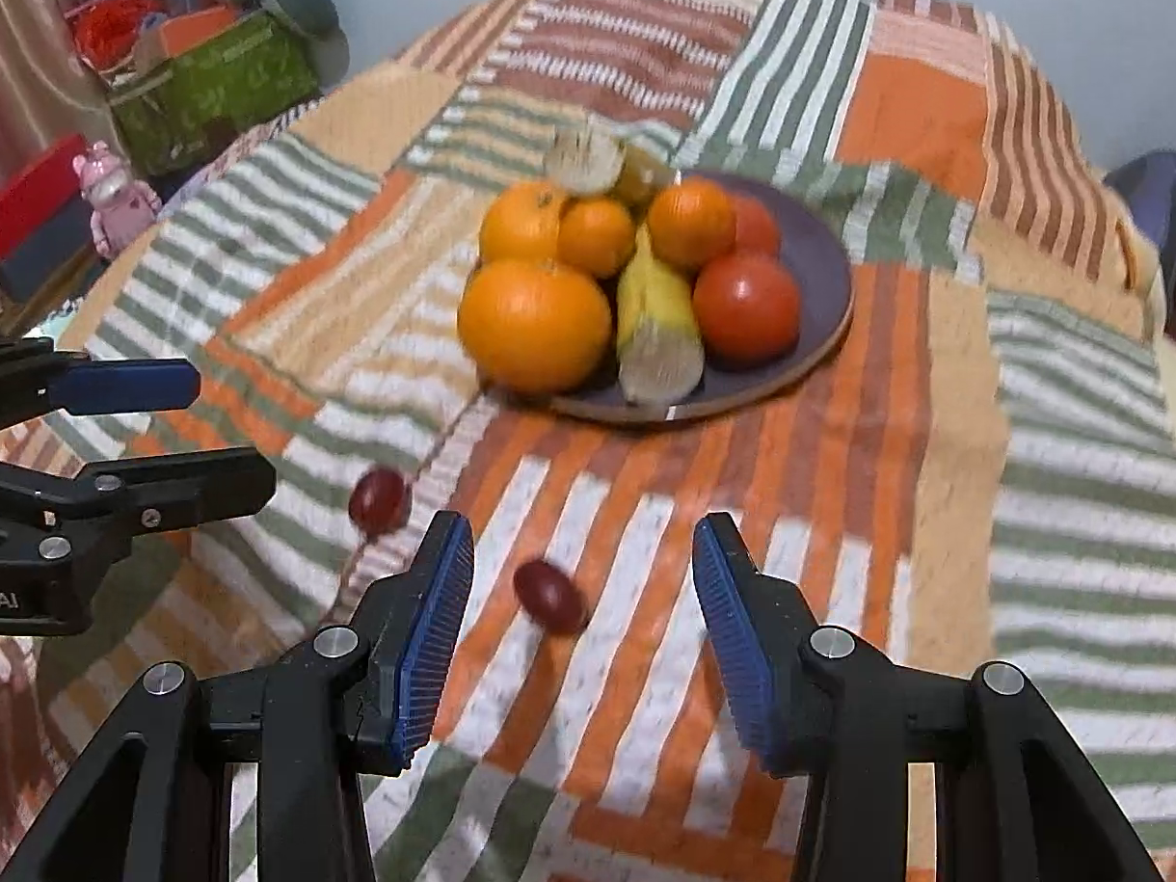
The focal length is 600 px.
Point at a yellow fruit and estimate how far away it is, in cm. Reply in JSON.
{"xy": [534, 323], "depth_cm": 22.7}
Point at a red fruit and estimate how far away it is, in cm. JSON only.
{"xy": [742, 297], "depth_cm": 23.0}
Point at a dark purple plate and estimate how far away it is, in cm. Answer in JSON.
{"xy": [813, 253], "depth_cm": 27.8}
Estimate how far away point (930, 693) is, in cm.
6.6
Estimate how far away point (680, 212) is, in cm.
23.3
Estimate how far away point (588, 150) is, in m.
0.241
